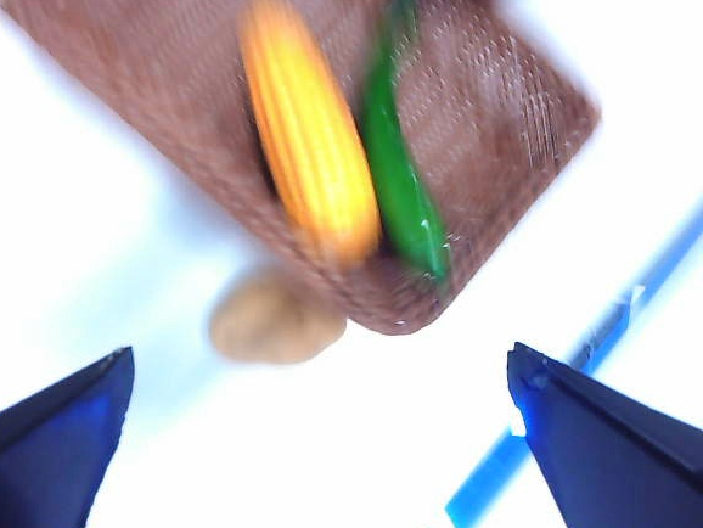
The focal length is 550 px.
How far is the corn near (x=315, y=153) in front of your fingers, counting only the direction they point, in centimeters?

17.3 cm

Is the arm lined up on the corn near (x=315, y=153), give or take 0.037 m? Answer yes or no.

Yes

